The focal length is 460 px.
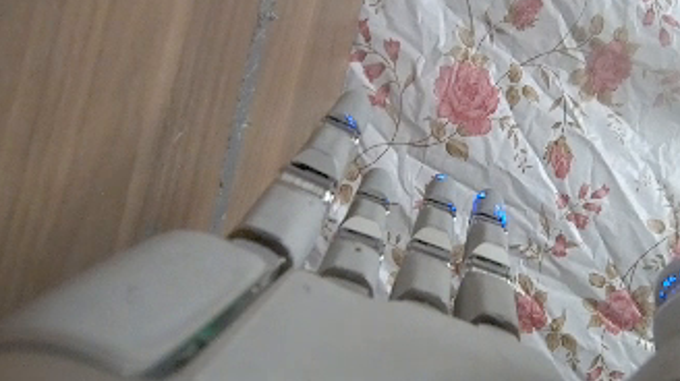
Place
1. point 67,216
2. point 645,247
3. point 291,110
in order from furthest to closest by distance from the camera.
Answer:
point 645,247, point 291,110, point 67,216

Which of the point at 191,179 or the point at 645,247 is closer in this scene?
the point at 191,179

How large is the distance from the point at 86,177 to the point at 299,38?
20.6cm

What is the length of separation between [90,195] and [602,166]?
499 millimetres

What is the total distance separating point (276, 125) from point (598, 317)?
425mm

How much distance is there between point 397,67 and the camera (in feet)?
1.763

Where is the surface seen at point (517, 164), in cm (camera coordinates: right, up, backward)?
(20.8, 2.9, -51.4)

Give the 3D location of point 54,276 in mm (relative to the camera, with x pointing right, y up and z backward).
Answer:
(-88, -26, -183)

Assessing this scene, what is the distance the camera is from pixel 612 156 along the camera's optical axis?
0.496 m

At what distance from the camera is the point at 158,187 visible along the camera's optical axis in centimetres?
22.9

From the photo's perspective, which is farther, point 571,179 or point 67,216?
point 571,179

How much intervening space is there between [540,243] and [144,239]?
16.77 inches

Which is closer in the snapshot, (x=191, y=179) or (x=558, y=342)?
(x=191, y=179)

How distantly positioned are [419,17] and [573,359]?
1.385 feet

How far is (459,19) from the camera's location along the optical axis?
1.753 feet

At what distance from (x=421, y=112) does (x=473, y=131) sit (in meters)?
0.064

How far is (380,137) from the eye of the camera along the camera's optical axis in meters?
0.544

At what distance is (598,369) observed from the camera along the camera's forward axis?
505mm

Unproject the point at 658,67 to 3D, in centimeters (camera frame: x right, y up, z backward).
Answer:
(37.6, 13.8, -47.7)

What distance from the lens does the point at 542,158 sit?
51.1 cm

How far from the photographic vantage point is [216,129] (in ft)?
0.878

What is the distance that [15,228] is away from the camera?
163 mm

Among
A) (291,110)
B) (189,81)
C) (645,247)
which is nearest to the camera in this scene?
(189,81)
